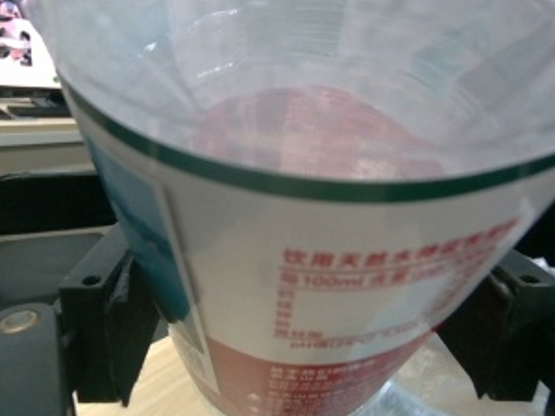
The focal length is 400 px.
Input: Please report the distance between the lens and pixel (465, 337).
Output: 8.7 centimetres.
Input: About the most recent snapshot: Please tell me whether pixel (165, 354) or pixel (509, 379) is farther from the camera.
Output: Pixel (165, 354).
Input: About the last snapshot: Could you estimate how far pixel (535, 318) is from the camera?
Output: 7.4 centimetres.
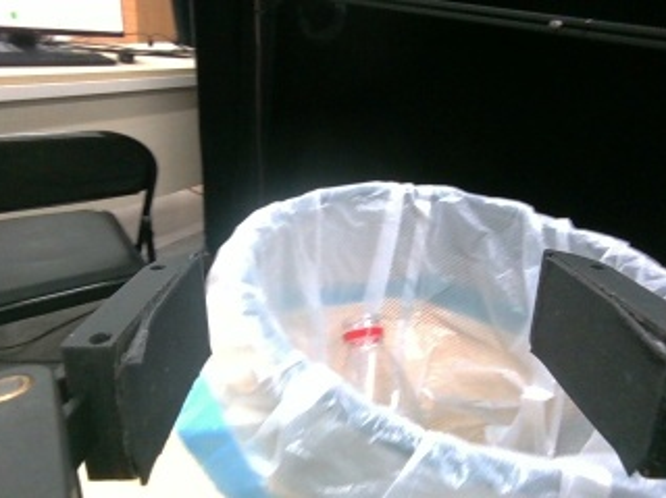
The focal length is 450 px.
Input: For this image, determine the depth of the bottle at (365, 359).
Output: 34.2 centimetres.
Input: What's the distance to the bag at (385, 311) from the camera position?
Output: 35.8 centimetres.
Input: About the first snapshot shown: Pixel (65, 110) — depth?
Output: 163.4 centimetres.
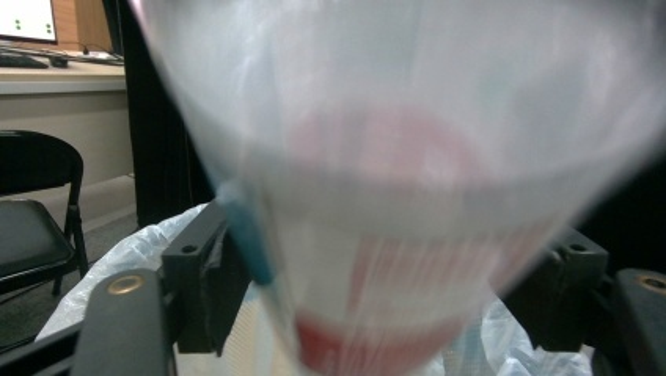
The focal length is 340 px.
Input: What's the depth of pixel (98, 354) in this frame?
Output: 4.9 centimetres.
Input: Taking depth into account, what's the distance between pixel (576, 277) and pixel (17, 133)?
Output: 95.0 centimetres.
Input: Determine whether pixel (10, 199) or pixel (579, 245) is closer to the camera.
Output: Pixel (579, 245).
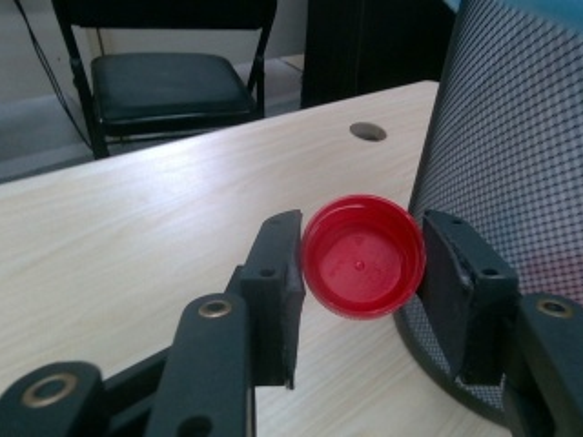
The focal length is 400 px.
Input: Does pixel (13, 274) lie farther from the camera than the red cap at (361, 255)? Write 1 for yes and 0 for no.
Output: 1
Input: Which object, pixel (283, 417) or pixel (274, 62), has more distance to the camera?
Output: Pixel (274, 62).
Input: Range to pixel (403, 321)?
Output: 27.6 centimetres.
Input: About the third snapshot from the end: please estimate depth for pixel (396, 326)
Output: 35.6 centimetres.
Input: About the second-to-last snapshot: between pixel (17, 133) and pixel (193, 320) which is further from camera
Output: Pixel (17, 133).
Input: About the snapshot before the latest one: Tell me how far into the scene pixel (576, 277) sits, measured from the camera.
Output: 7.1 centimetres.
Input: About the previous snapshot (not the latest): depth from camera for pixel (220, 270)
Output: 7.4 centimetres.
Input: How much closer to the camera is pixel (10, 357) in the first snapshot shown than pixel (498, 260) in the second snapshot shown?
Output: 27.3 centimetres.
